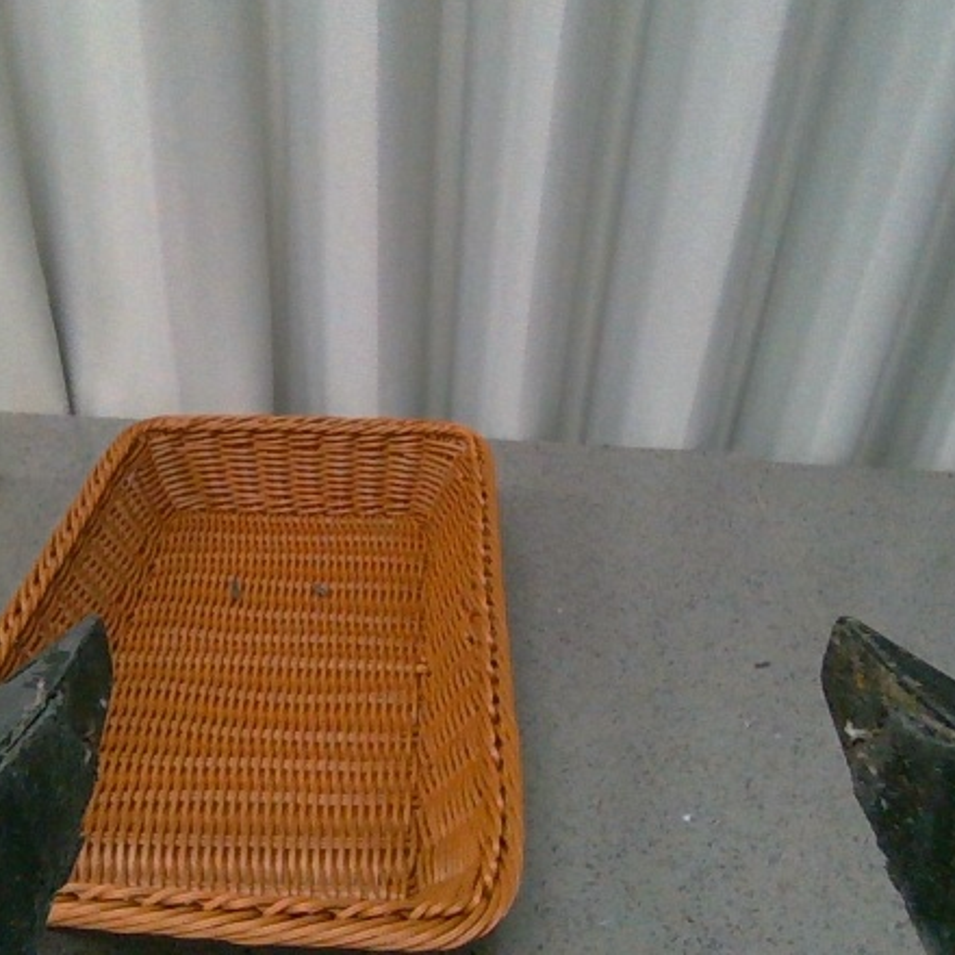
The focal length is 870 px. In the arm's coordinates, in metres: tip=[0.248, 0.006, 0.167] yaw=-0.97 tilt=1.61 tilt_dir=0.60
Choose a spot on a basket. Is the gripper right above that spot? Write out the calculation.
Basket: pixel (467, 780)
Where the gripper would land: below the image
Error right in the image ≈ 0.026 m
Error up in the image ≈ 0.177 m
Image right, in the arm's axes = (cos(yaw), sin(yaw)) = (cos(-0.97), sin(-0.97)) = (0.565, -0.825)
Image up, in the arm's axes = (-sin(yaw), cos(yaw)) = (0.825, 0.565)
Move = error right × image right + error up × image up = 0.026 × (0.565, -0.825) + 0.177 × (0.825, 0.565) = (0.161, 0.079) m
New position = tip + move = (0.248, 0.006) + (0.161, 0.079) = (0.409, 0.085) m
Length of the move = √(0.161² + 0.079²) = 0.179 m
Lined up (within 0.02 m)? 0.179 ≥ 0.02, so no
